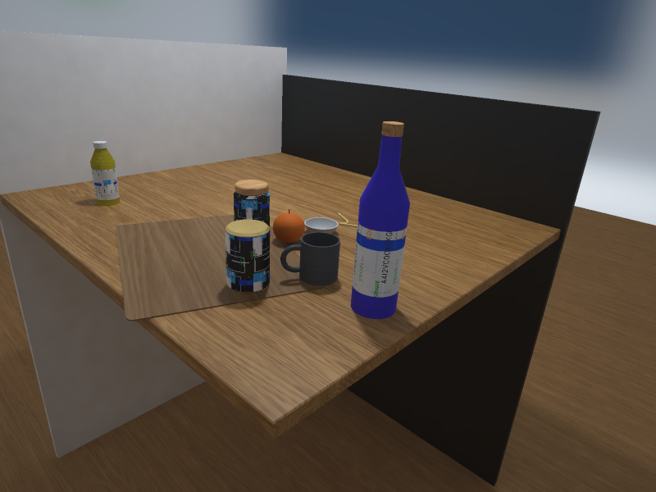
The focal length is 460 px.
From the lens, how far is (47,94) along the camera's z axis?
1.193 metres

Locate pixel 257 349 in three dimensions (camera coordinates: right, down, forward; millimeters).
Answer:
(-98, 145, 642)

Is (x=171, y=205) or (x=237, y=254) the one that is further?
(x=171, y=205)

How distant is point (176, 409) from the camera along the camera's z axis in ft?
5.810

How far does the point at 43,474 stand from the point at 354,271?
4.594ft

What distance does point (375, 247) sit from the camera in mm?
686

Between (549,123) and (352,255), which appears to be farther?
(549,123)

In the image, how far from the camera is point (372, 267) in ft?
2.295

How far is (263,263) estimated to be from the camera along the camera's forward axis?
76.9 cm

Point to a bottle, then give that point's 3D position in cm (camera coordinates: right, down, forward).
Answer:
(104, 175), at (-54.6, -17.1, 112.0)

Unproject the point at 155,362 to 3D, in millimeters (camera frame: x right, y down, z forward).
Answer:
(-643, 432, 1708)

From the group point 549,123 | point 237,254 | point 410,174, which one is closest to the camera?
point 237,254

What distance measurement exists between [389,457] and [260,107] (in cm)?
134.4

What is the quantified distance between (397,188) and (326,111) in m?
1.041

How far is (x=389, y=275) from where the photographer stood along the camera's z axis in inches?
27.78

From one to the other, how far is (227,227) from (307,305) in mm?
185

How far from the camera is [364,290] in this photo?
0.720 meters

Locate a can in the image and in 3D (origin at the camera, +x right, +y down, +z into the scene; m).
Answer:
(248,256), at (-0.131, 0.017, 0.749)

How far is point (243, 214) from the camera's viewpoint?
2.836ft

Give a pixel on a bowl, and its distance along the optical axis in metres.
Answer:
[321, 225], 1.083 metres
